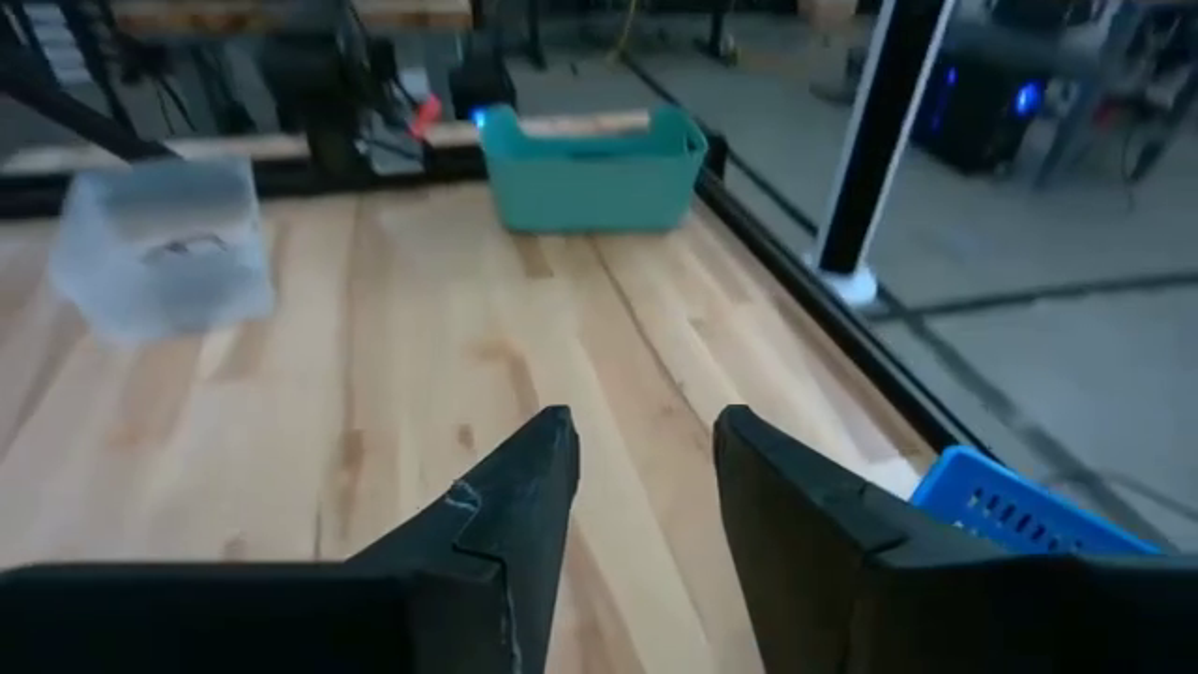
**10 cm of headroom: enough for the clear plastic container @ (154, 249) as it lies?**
yes

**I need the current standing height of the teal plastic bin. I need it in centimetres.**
7.7 cm

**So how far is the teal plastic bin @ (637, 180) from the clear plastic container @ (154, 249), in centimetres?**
42.4 cm

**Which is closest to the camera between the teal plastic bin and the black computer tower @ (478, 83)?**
the teal plastic bin

